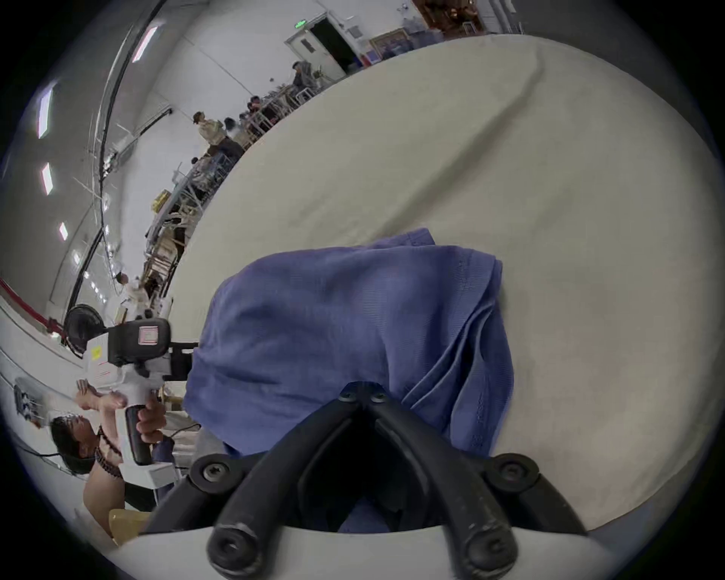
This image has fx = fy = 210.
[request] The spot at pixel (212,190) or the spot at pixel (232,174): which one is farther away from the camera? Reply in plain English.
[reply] The spot at pixel (212,190) is farther.
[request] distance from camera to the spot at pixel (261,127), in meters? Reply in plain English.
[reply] Roughly 3.85 meters from the viewpoint.
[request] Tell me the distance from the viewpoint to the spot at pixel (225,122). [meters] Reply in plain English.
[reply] Maybe 3.25 meters.
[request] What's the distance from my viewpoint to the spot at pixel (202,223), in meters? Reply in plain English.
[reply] Its depth is about 0.89 meters.
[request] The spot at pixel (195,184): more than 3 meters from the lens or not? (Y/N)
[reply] Y
